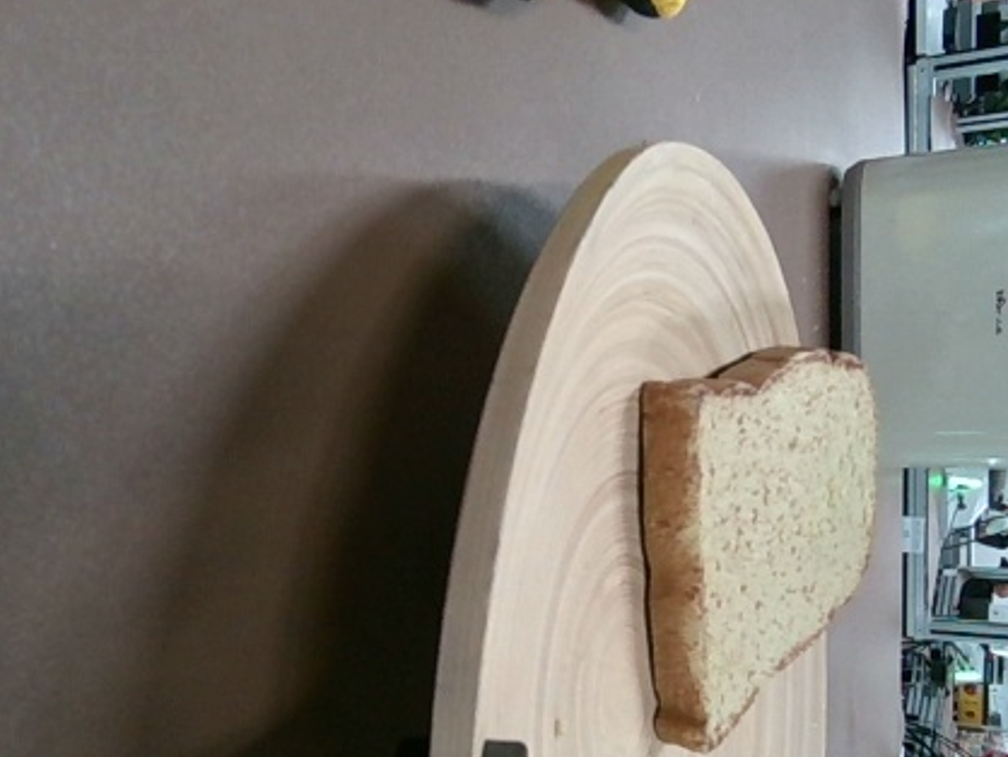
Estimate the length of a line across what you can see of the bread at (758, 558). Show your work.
Actual size: about 10.8 cm
Endpoints: (758, 353), (758, 690)
Size in the image = 690 - 353 = 337 px
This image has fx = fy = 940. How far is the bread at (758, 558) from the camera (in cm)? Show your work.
Depth = focal length * actual size / size in the image = 940 * 10.8 / 337 = 30.1 cm
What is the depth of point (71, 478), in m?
0.130
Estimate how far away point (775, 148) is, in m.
0.541
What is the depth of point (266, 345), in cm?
16.4
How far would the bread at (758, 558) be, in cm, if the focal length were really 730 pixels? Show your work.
Depth = focal length * actual size / size in the image = 730 * 10.8 / 337 = 23.4 cm
